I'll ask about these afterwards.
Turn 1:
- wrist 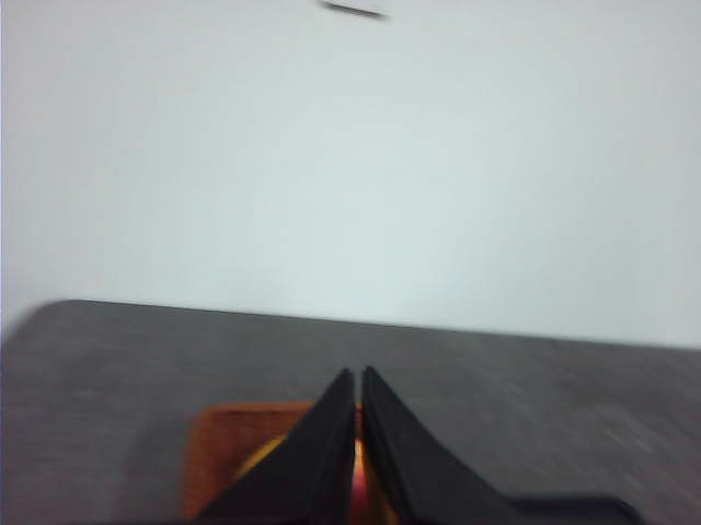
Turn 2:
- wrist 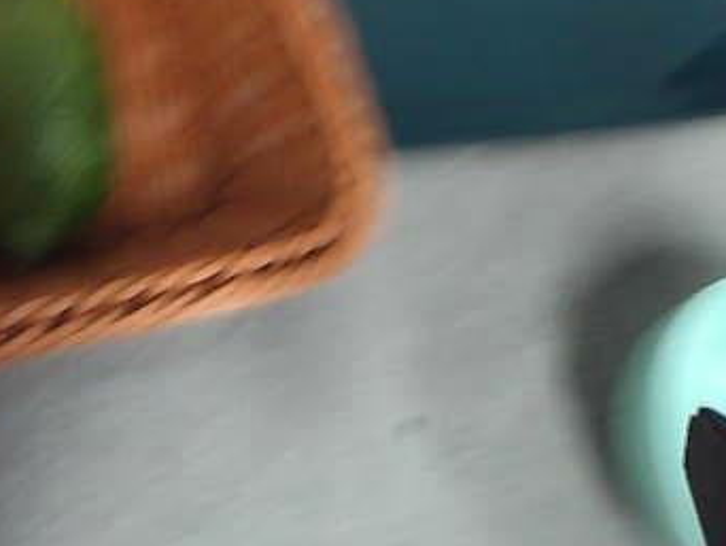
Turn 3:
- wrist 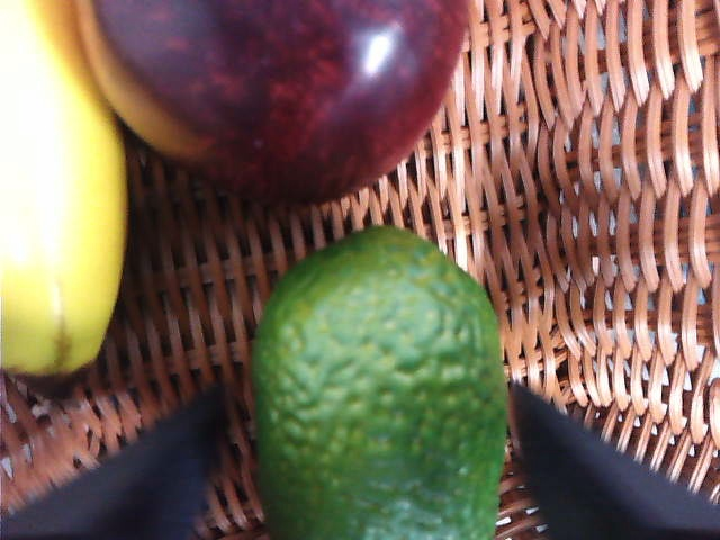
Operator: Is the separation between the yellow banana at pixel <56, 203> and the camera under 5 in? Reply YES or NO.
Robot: YES.
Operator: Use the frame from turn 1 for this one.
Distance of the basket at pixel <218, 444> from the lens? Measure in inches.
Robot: 19.5 in.
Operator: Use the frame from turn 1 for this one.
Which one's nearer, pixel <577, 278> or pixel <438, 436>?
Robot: Pixel <438, 436>.
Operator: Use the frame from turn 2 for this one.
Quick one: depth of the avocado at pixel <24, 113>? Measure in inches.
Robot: 9.8 in.
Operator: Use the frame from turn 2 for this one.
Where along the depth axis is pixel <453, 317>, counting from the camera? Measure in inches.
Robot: 14.0 in.
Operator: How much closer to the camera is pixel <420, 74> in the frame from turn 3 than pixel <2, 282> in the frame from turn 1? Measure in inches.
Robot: 25.1 in.
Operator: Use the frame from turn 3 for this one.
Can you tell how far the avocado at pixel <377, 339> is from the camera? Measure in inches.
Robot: 3.3 in.
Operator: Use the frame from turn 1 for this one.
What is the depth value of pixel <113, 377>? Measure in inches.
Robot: 24.2 in.
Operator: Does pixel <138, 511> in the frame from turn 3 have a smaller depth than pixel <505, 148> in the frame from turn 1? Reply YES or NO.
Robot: YES.
